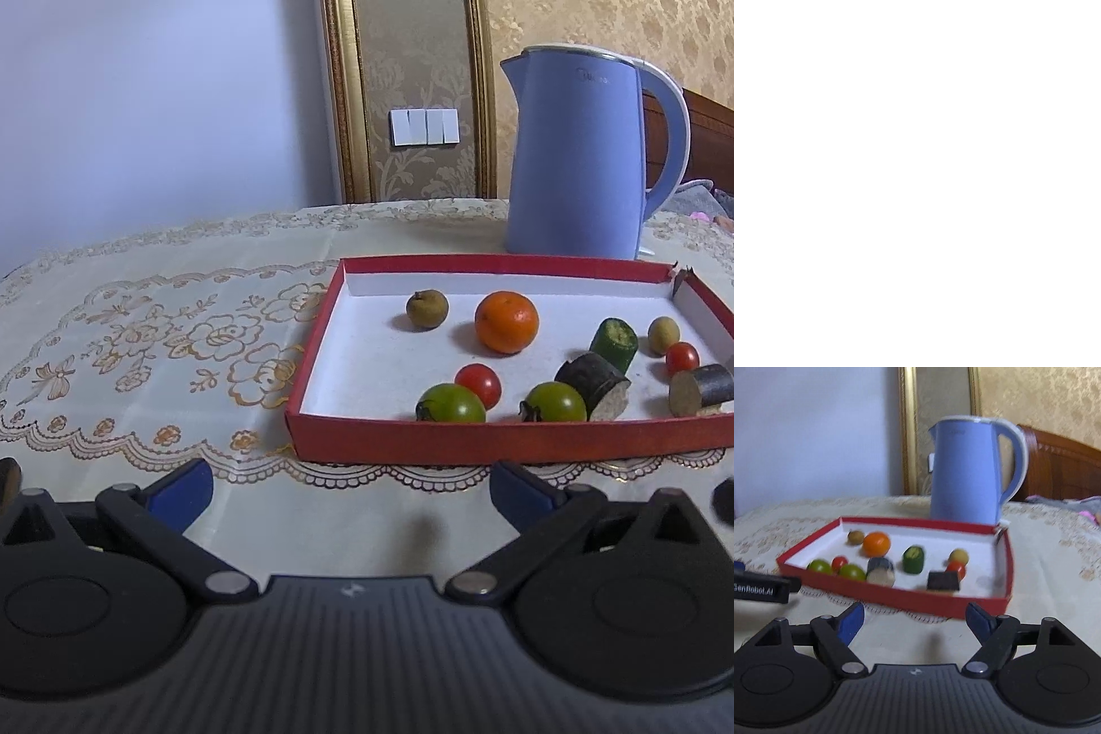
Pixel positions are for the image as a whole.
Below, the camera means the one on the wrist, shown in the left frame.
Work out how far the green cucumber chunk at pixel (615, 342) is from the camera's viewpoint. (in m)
0.231 metres or so.
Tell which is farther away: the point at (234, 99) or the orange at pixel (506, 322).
Farther: the point at (234, 99)
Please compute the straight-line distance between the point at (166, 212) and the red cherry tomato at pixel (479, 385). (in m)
About 0.989 metres apart.
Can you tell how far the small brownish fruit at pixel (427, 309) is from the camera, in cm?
That's 28.8 centimetres.
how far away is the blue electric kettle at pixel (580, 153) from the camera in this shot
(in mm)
315 millimetres from the camera.
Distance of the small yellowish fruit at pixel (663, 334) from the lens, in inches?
It's about 9.7 inches away.
